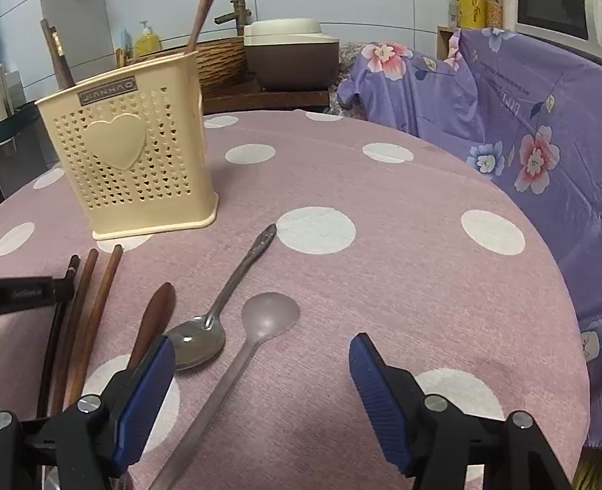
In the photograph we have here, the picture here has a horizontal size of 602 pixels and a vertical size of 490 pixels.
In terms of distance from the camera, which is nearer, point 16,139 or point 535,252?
point 535,252

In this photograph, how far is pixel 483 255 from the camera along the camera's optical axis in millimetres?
250

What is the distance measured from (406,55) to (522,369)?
75.0cm

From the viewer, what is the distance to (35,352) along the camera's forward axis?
0.566ft

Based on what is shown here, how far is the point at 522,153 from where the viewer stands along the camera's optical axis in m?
0.61

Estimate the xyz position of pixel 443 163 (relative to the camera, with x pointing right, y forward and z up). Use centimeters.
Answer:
(19.1, 39.2, 10.7)

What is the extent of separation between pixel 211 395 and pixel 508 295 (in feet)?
0.73

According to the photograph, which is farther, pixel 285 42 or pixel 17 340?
pixel 285 42

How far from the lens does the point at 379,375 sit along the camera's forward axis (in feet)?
0.29

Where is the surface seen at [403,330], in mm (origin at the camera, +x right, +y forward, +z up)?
(66, 196, -54)

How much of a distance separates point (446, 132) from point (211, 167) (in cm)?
64.1

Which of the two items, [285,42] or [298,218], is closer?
[298,218]

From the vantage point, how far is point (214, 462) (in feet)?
0.43

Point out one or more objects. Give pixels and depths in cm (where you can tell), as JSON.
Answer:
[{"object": "translucent spoon", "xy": [231, 379], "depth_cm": 17.1}, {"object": "purple floral cloth", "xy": [579, 168]}, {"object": "brown spoon", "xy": [155, 321], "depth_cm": 19.4}, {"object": "microwave", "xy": [579, 4]}, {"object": "metal spoon", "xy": [210, 321], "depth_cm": 20.3}]

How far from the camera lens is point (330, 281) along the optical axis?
9.19 inches

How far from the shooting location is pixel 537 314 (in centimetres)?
19.6

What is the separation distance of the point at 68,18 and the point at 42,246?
965mm

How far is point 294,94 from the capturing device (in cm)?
73.2
